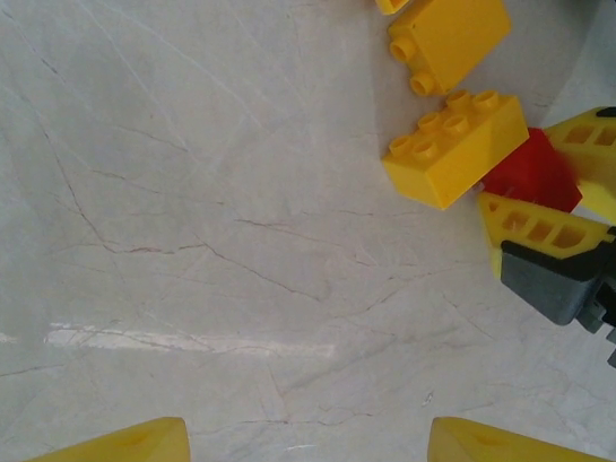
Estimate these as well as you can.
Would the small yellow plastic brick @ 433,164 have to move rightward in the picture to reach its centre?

no

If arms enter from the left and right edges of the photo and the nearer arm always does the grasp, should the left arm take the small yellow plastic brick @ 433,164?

no

